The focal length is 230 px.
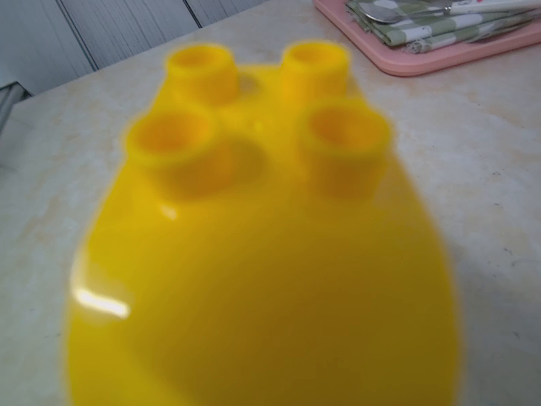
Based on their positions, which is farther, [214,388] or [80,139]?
[80,139]

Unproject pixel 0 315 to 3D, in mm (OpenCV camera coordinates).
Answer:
(-178, 69, 145)

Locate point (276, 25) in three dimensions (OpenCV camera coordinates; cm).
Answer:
(0.9, -25.1, 35.7)

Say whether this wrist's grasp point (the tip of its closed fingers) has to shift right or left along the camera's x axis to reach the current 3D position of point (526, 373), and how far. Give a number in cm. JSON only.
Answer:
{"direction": "right", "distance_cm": 10.1}

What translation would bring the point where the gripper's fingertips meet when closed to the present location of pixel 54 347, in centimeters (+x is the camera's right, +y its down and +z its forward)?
(-12.5, 2.3, 3.3)

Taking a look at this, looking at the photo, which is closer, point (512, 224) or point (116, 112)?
point (512, 224)

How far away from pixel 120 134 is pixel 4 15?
1.094 feet

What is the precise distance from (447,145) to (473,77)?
89mm

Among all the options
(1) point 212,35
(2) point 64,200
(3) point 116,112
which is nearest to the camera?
(2) point 64,200

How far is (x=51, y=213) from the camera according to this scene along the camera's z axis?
0.198 meters

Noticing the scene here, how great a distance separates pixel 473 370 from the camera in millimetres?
90

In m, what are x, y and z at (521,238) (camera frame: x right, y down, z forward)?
(0.129, 0.017, 0.117)

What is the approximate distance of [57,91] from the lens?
368 mm

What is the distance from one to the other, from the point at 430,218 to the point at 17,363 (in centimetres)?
24.9

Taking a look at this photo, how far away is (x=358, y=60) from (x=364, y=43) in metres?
0.024

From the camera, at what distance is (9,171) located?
25.2 cm

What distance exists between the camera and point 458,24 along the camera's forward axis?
0.224m

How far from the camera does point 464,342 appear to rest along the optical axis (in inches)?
3.79

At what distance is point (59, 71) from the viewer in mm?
419

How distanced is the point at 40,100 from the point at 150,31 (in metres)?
0.239

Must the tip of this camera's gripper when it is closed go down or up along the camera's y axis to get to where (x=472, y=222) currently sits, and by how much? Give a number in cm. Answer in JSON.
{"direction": "up", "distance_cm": 4.4}

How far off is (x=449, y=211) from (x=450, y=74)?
146 millimetres

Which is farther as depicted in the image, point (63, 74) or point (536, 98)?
point (63, 74)

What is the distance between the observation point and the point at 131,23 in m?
0.452

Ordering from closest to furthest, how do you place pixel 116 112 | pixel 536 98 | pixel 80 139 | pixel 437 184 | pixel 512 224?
pixel 512 224
pixel 437 184
pixel 536 98
pixel 80 139
pixel 116 112

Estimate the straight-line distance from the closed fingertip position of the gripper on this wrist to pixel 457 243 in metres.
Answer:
0.110

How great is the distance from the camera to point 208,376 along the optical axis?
6.2 cm
